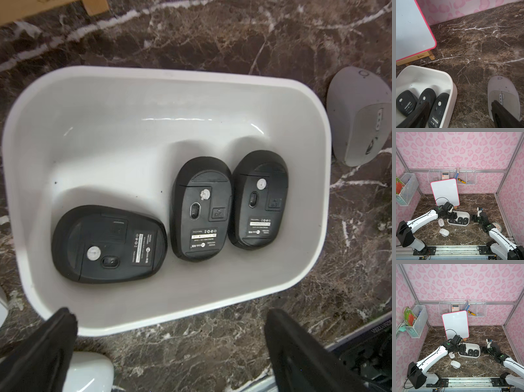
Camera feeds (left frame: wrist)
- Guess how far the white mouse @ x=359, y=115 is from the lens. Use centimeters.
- approximately 23.5 centimetres
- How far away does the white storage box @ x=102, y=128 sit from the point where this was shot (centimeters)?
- approximately 19.2 centimetres
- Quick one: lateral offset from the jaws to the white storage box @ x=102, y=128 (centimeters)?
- left: 6.0 centimetres
